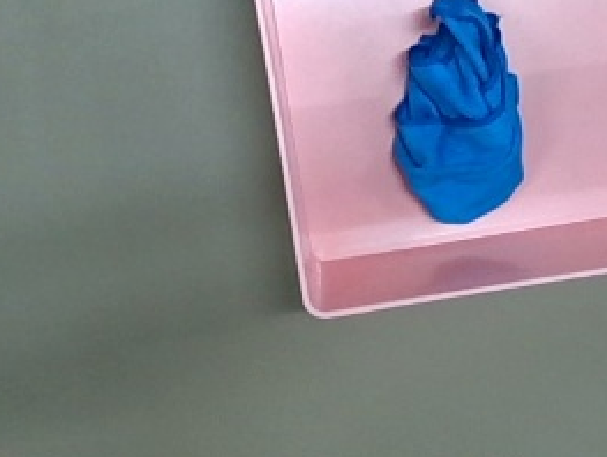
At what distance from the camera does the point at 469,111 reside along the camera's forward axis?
616 millimetres

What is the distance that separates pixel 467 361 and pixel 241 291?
0.595 ft

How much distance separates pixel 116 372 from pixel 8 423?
9.6cm

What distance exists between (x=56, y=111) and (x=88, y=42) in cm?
5.7

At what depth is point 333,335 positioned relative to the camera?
691mm

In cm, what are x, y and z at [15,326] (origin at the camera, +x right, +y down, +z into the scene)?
(-22.1, 7.5, 68.3)

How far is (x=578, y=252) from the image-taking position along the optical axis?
62.3 centimetres

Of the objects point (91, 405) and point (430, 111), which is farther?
point (91, 405)

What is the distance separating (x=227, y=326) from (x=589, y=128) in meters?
0.31

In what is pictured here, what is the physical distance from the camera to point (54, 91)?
2.112 ft

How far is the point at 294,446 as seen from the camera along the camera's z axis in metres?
0.71

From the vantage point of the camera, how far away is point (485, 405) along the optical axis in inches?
27.84

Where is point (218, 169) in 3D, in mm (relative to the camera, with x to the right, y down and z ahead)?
(-64, -44, 660)

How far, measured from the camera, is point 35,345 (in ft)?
2.25

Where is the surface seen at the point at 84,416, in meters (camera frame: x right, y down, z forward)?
(-0.171, 0.145, 0.701)

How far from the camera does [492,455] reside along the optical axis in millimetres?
717

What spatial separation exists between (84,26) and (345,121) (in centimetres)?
20.2

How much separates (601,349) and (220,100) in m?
0.35

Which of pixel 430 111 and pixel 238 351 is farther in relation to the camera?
pixel 238 351

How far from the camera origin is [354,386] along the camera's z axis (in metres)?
0.70
